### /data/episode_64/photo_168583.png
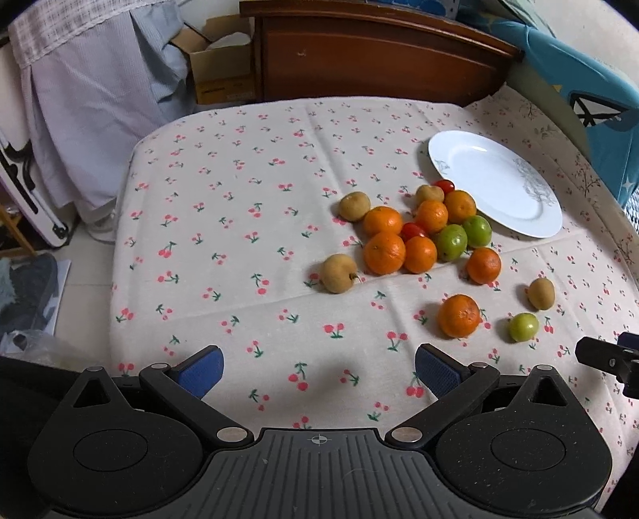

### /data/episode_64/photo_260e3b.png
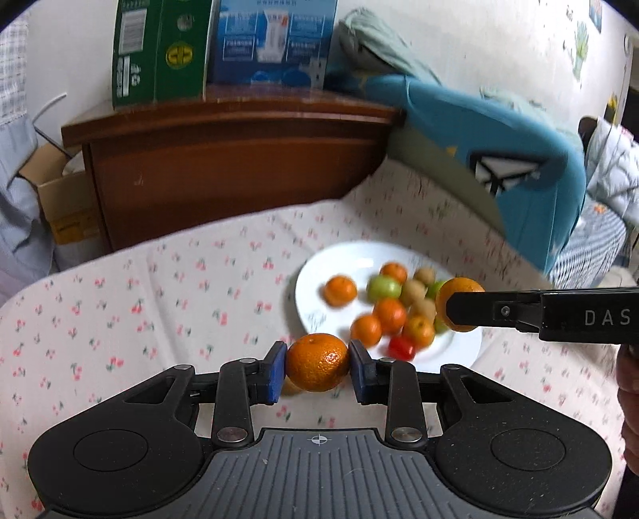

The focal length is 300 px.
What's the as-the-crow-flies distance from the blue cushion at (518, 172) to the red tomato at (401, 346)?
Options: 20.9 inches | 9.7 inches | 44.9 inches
9.7 inches

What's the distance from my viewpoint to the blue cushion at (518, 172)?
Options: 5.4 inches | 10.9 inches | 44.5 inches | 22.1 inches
10.9 inches

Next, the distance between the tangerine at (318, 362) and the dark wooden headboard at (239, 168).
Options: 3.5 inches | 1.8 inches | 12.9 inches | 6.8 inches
12.9 inches

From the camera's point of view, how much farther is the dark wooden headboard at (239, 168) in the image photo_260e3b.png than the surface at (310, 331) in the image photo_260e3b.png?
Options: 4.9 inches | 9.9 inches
4.9 inches

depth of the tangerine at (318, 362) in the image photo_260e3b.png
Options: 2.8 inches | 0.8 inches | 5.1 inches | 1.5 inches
5.1 inches

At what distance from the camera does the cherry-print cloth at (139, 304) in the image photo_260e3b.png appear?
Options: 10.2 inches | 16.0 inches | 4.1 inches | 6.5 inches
10.2 inches

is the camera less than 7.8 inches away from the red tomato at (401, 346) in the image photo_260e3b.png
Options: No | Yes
No

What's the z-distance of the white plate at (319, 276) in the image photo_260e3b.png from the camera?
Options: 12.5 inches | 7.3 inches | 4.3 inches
12.5 inches

